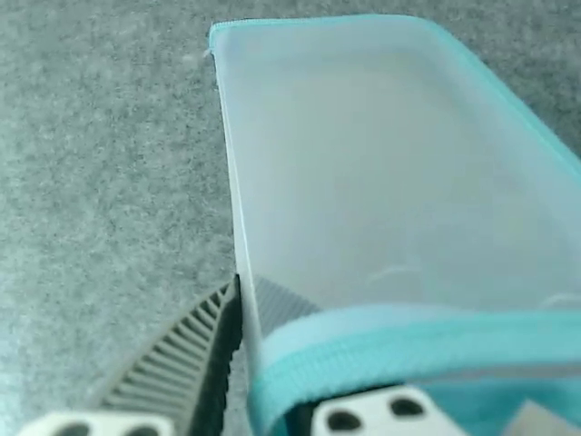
The distance between the lens and pixel (154,414) is seventy-five millimetres.
The distance from the camera to pixel (364,41) is two hundred three millimetres.
In camera coordinates, pixel (413,94) has a depth of one hundred ninety-one millimetres.
The estimated distance from pixel (33,147) to pixel (364,41) is one hundred seventy millimetres.
The estimated depth of pixel (448,268) from the camera is one hundred fifty-nine millimetres.
Between pixel (557,244) and pixel (33,147), the lens is nearest to pixel (557,244).
